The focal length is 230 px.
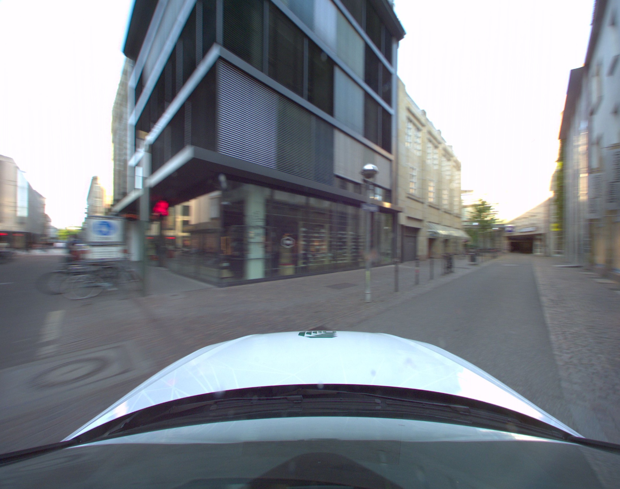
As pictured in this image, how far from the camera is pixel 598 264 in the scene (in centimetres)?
1285

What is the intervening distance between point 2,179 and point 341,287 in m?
69.8

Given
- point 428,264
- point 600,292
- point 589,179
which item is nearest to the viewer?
point 600,292

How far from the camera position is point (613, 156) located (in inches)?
331

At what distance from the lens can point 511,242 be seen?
54496mm

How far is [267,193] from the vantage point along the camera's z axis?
956 centimetres

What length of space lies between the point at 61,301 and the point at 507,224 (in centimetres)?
5608

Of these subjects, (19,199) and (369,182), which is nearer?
(369,182)

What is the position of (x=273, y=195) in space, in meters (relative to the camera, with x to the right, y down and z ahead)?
(-1.65, -1.87, 9.24)

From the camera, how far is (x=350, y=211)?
1390 cm

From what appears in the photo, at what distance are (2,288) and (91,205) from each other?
7931 centimetres

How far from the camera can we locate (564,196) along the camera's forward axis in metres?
23.7

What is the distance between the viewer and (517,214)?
4031 cm

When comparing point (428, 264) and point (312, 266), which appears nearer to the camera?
point (312, 266)

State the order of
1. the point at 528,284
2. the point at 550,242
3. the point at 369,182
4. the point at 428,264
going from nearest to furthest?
the point at 369,182, the point at 528,284, the point at 428,264, the point at 550,242

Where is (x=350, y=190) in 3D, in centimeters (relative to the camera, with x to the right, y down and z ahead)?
(223, -323, 1440)

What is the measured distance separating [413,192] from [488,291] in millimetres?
14924

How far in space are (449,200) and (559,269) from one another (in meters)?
17.4

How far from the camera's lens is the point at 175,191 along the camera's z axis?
10.8 meters

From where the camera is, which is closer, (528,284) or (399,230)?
(528,284)

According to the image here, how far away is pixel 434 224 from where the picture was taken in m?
23.4

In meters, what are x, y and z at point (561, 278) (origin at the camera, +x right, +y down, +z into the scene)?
(10.61, 1.50, 9.94)

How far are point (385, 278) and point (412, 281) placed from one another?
1.11 meters
